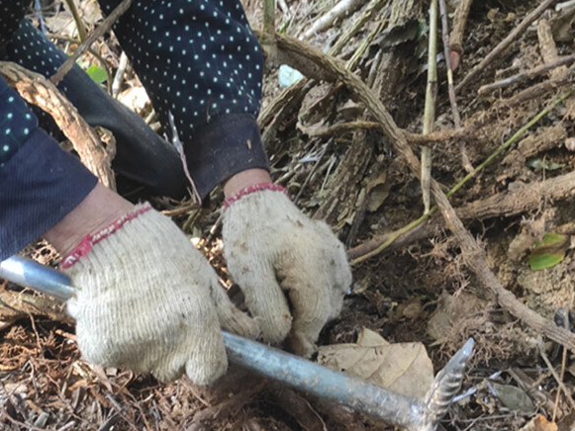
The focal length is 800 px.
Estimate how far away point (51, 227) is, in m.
0.511
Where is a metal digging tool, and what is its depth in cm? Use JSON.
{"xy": [315, 379], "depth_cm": 52.1}
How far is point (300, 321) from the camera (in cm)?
58.4
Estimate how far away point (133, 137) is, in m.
0.834
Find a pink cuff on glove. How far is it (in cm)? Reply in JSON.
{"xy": [100, 236], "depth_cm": 51.5}
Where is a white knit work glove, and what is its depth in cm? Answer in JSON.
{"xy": [151, 301], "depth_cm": 51.4}
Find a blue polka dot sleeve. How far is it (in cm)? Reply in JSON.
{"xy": [191, 55], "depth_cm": 61.2}
